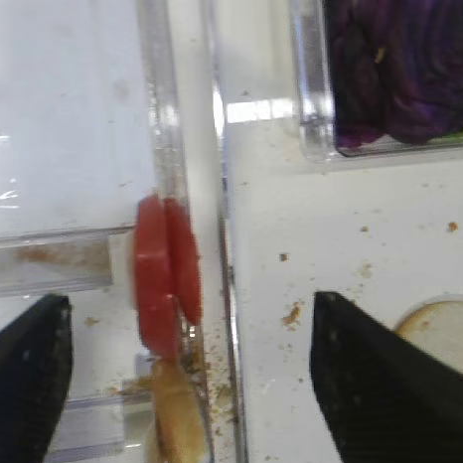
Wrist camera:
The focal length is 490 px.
How big is the gap between the gripper tips and the tomato slice seen at x=182, y=243?
9.6 cm
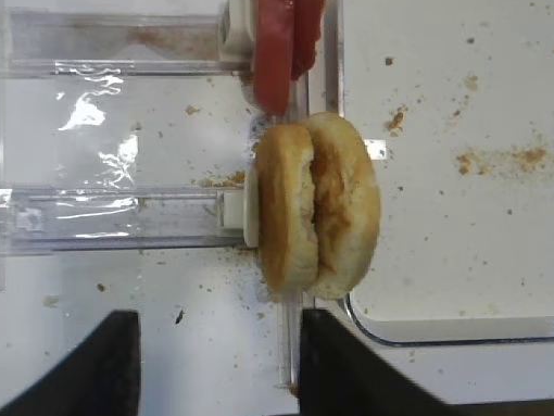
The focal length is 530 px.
How big is the gap between the gripper tips and the tomato slice seen at x=269, y=84?
17.4 cm
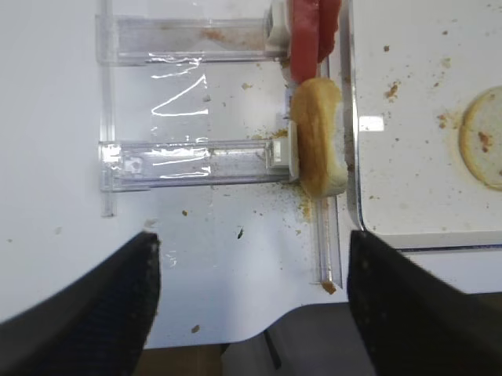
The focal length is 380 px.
How big is the gap between the gripper tips and the tomato slice seen at x=306, y=15?
19.0 cm
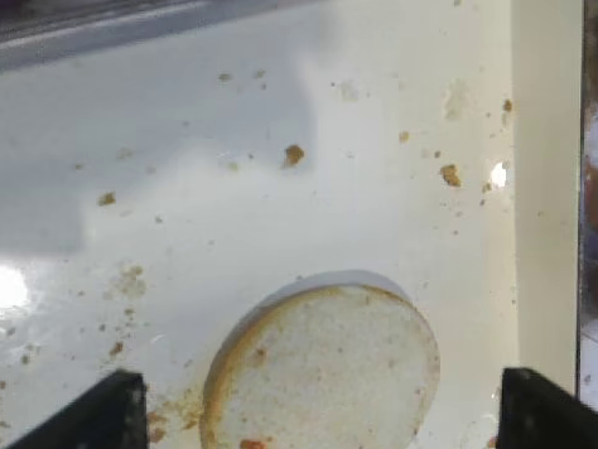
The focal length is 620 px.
How big is the gap between the gripper tips and the tray seen at x=111, y=211?
9.1 cm
